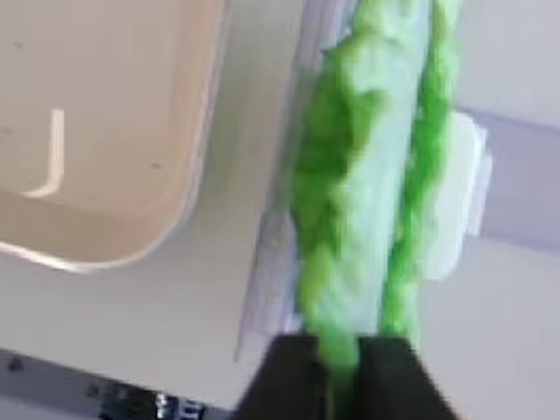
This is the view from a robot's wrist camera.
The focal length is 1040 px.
What's the camera depth reading for pixel (382, 158)?
[A] 13 cm [B] 7 cm
A
Guess how far pixel (363, 312) is from the lens.
[A] 52 cm [B] 25 cm [C] 105 cm [D] 12 cm
D
Give me the depth of pixel (86, 101).
[A] 56 cm [B] 30 cm
B
how far away is pixel (209, 5) from the camera in this shot
[A] 29 cm [B] 13 cm [C] 3 cm [D] 6 cm
A
Please compute the straight-line distance between pixel (297, 77) and pixel (209, 5).
[A] 3 cm [B] 5 cm
A
